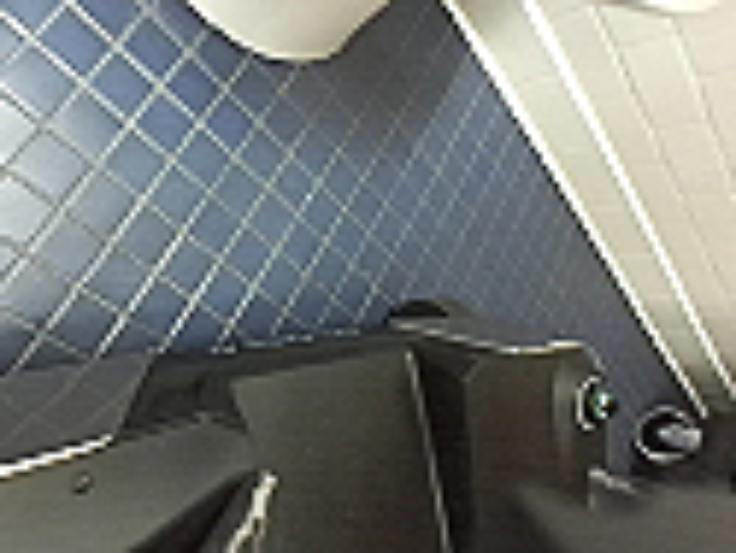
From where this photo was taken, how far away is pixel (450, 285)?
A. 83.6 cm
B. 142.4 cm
A. 83.6 cm
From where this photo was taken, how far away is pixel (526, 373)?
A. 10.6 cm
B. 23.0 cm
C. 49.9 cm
C. 49.9 cm
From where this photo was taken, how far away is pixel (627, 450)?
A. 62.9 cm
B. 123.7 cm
B. 123.7 cm
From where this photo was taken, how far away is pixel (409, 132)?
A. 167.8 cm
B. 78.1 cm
B. 78.1 cm
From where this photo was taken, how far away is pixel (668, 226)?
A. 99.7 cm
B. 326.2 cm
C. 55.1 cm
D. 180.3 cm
A. 99.7 cm
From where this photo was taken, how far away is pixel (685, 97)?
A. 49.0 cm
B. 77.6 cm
B. 77.6 cm
